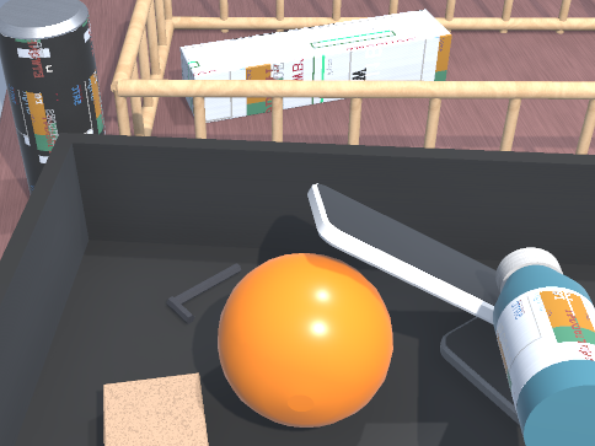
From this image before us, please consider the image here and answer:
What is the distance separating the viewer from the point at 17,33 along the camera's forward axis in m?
0.473

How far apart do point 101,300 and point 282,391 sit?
0.153 m

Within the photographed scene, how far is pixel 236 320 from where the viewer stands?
39.8 centimetres

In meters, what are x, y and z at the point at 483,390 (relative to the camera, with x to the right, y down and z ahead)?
(0.093, 0.084, 0.450)

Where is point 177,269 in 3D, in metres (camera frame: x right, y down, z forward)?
(-0.071, 0.027, 0.519)

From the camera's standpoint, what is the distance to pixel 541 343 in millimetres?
350

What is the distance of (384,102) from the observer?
0.670m

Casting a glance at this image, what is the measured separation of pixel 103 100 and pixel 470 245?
0.305 m

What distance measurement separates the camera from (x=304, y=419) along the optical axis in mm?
403

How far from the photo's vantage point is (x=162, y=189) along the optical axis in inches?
20.09

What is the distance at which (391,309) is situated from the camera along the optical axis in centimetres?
49.8

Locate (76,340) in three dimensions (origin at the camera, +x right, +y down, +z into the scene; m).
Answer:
(-0.119, 0.064, 0.475)

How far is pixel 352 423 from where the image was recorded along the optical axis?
1.434ft

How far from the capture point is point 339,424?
17.18 inches
